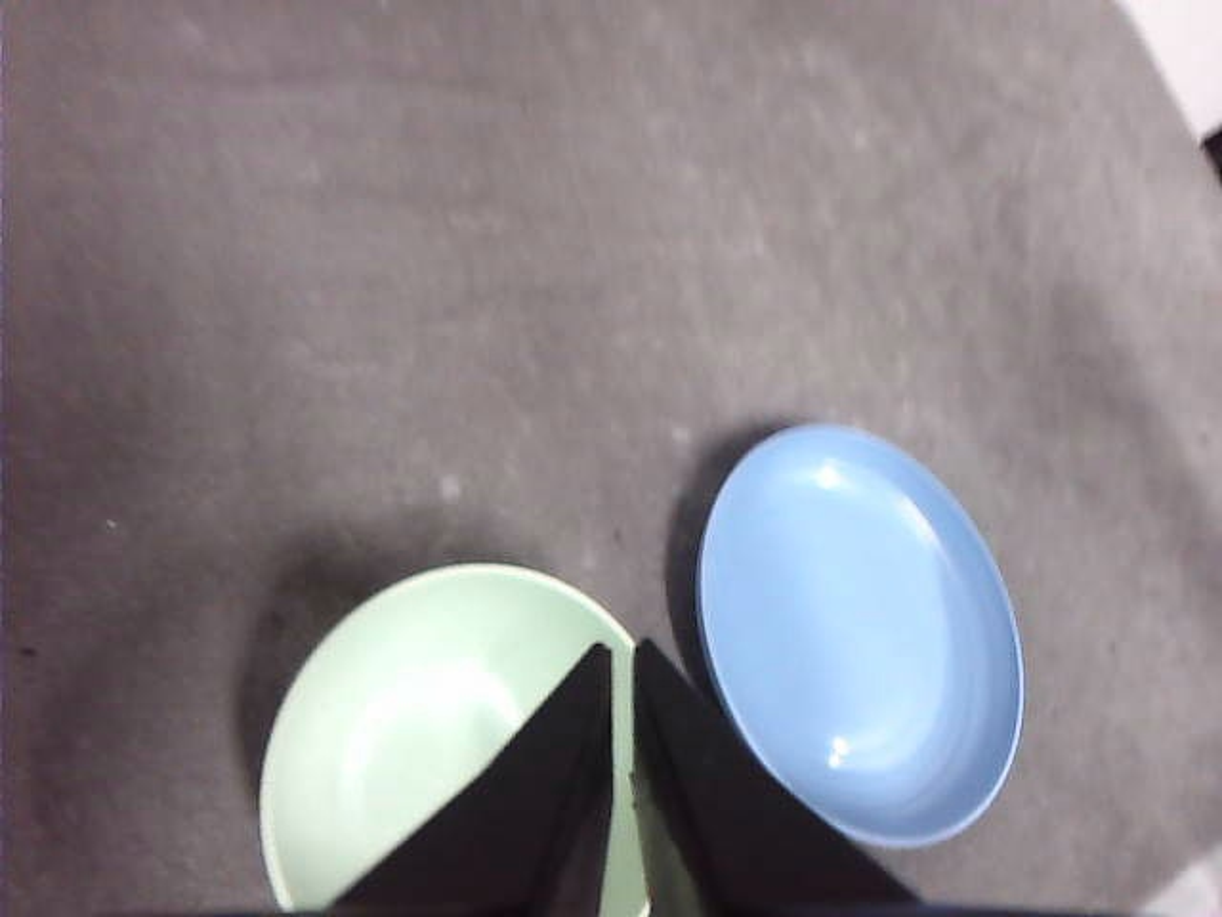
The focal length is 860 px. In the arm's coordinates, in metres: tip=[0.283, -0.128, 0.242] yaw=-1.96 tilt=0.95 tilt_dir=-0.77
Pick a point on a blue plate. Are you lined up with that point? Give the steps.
Blue plate: at (860, 619)
Spot straight below the gripper: (342, 823)
Offset right in the picture ≈ 0.240 m
Offset up in the picture ≈ 0.104 m
Picture right, in the arm's axes = (cos(yaw), sin(yaw)) = (cos(-1.96), sin(-1.96)) = (-0.379, -0.925)
Picture up, in the arm's axes = (-sin(yaw), cos(yaw)) = (0.925, -0.379)
Move = offset right * picture right + offset up * picture up = 0.240 * (-0.379, -0.925) + 0.104 * (0.925, -0.379) = (0.005, -0.261) m
Goal = tip + move = (0.283, -0.128) + (0.005, -0.261) = (0.288, -0.389) m
Length of the move = sqrt(0.005^2 + (-0.261)^2) = 0.261 m
Lined up (within 0.02 m)? 0.261 >= 0.02, so no
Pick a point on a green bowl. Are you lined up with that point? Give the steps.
Green bowl: at (411, 734)
Spot straight below the gripper: (342, 823)
Offset right in the picture ≈ 0.023 m
Offset up in the picture ≈ 0.032 m
Picture right, in the arm's axes = (cos(yaw), sin(yaw)) = (cos(-1.96), sin(-1.96)) = (-0.379, -0.925)
Picture up, in the arm's axes = (-sin(yaw), cos(yaw)) = (0.925, -0.379)
Move = offset right * picture right + offset up * picture up = 0.023 * (-0.379, -0.925) + 0.032 * (0.925, -0.379) = (0.021, -0.033) m
Goal = tip + move = (0.283, -0.128) + (0.021, -0.033) = (0.304, -0.161) m
Length of the move = sqrt(0.021^2 + (-0.033)^2) = 0.039 m
Lined up (within 0.02 m)? 0.039 >= 0.02, so no
